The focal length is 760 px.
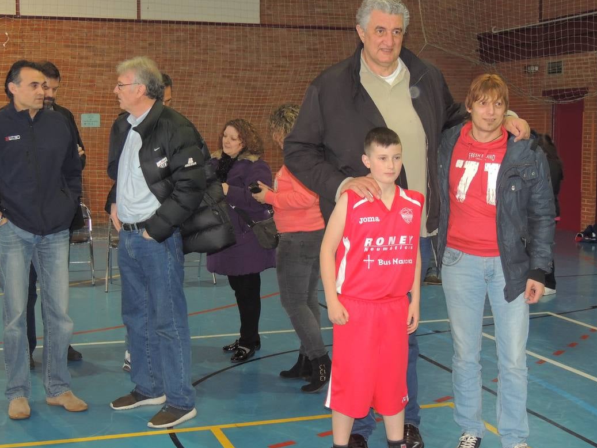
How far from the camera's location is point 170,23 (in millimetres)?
13984

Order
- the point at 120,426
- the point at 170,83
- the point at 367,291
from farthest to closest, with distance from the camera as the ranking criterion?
the point at 170,83 → the point at 120,426 → the point at 367,291

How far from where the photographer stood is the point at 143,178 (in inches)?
165

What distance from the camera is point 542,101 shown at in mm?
13904

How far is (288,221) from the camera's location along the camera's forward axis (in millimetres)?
4887

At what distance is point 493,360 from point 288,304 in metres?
1.66

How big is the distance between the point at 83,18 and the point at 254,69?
3266 mm

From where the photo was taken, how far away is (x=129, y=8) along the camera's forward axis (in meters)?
13.7

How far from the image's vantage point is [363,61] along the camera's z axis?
3682 mm

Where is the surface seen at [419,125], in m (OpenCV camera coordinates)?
(0.59, -0.48, 3.68)

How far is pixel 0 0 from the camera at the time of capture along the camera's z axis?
13158 millimetres

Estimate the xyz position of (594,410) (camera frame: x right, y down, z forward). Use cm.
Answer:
(176, 111, 451)

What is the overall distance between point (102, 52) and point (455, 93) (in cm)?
719

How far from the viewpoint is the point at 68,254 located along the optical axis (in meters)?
4.60

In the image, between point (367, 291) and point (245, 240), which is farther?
point (245, 240)

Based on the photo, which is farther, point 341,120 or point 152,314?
point 152,314

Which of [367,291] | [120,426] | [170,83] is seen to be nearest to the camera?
[367,291]

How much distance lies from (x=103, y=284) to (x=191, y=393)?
14.9ft

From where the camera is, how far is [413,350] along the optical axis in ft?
12.2

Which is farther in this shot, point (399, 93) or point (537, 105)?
point (537, 105)

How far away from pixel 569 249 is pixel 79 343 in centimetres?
784

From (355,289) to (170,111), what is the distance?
1654 mm

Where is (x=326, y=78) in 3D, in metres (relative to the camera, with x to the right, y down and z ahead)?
(0.14, -0.71, 3.67)
